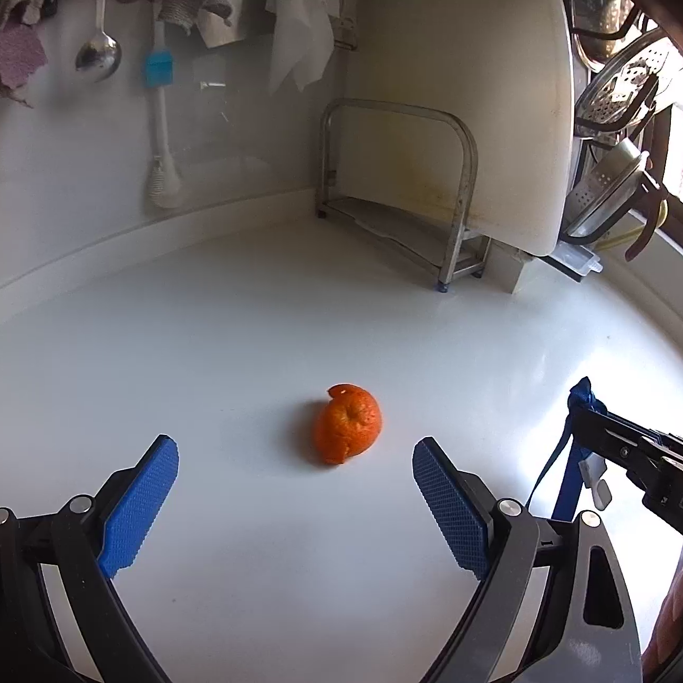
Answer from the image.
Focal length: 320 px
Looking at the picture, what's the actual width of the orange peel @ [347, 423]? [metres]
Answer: 0.03 m
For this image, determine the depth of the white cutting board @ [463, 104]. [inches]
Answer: 7 in
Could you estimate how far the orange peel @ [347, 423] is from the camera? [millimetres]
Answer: 161 mm
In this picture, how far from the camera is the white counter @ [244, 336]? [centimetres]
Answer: 24 cm
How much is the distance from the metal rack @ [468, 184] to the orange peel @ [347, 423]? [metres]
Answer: 0.22 m
